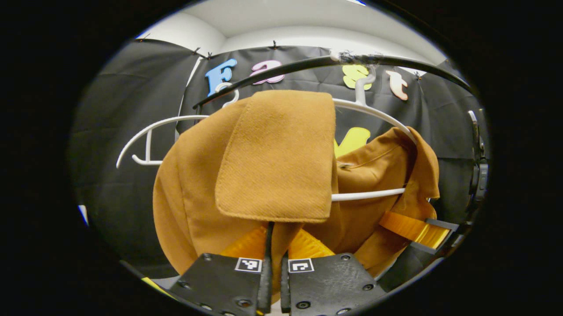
At what distance from the camera does the point at (347, 117) appear (cm)?
Answer: 57.9
I'm wondering how far the brown jacket located at (272, 153) is from the point at (386, 181). (Unit: cm)
Answer: 14.2
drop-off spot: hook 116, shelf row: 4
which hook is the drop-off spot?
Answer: the drop-off spot is hook 116.
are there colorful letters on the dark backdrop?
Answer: yes, there are several colorful letters on it.
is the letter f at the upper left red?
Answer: no, the letter f is blue.
Which is closer: the point at (296, 65), the brown jacket located at (272, 153)?
Answer: brown jacket located at (272, 153)
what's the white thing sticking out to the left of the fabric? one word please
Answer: hanger
